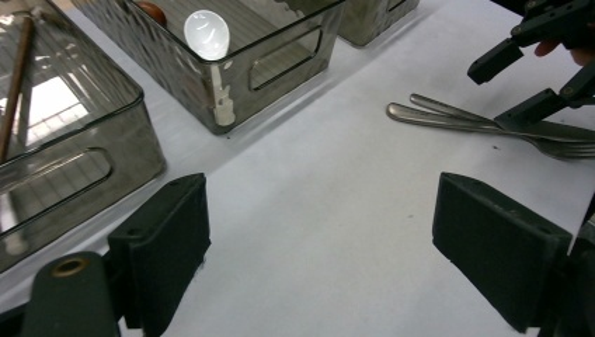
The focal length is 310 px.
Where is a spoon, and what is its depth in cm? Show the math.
Pixel: (205, 25)
Opposite edges: (184, 35), (229, 35)
Apparent size = 229 - 184 = 45 px
True size ≈ 4.3 cm
Depth = focal length · true size / apparent size = 310 · 4.3 / 45 = 29.6 cm
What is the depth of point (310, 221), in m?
0.228
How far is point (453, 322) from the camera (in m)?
0.202
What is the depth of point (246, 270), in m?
0.202
